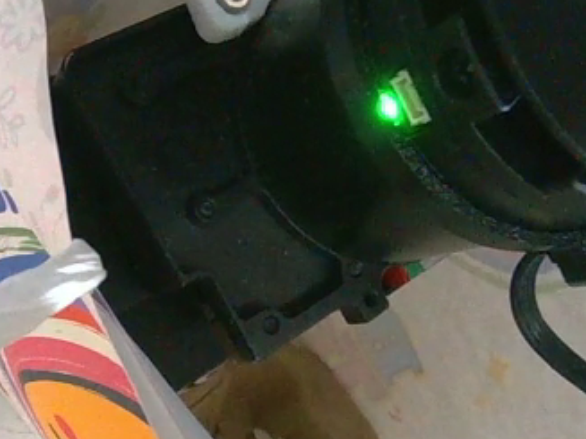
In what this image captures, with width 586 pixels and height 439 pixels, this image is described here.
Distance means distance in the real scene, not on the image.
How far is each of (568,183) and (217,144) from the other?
0.208 ft

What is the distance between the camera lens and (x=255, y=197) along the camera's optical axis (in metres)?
0.14

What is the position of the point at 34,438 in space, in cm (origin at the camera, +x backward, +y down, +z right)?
(-29.3, 9.6, -11.4)

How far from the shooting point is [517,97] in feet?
0.30

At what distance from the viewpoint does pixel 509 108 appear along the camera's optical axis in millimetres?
93

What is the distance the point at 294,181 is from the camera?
12.8 centimetres

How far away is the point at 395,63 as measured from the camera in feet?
0.33

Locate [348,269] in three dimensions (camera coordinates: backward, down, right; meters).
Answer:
(-0.143, 0.010, 0.011)

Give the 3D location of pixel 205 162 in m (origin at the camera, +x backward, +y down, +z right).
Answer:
(-0.132, -0.010, -0.016)

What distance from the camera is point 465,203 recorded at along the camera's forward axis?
0.11 meters

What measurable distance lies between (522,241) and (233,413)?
222 mm

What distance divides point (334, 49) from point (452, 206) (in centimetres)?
2.9

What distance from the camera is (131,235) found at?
0.13 meters

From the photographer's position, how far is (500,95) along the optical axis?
0.09 metres

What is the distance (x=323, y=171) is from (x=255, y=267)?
25mm

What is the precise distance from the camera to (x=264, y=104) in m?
0.13
